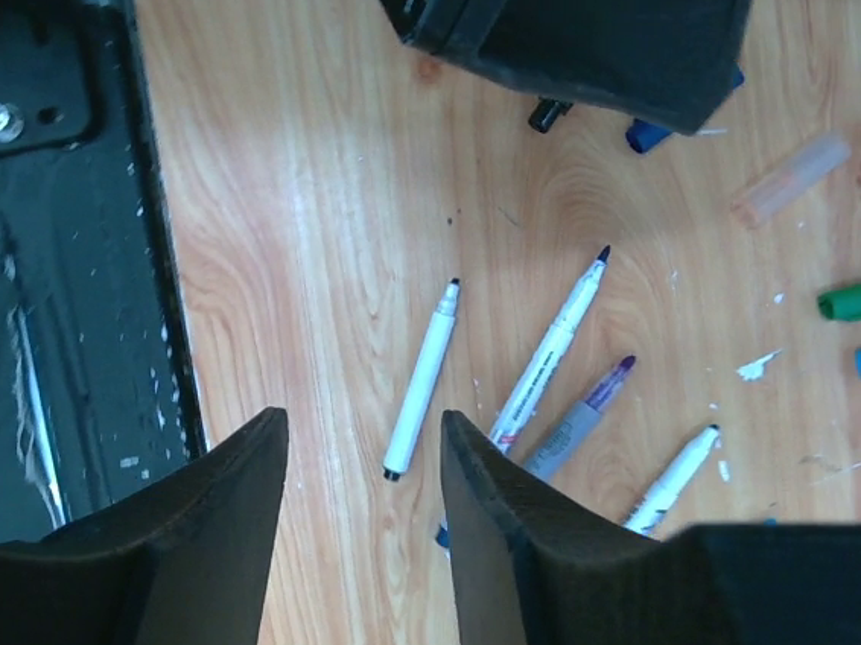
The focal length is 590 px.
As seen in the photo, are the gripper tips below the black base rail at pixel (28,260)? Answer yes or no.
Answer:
yes
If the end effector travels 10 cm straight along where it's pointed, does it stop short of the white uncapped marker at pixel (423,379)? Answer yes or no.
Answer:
no
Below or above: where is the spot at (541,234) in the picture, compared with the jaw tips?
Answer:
above
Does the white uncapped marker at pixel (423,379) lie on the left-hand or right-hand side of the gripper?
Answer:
right
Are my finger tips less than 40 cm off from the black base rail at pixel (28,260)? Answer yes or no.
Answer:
yes
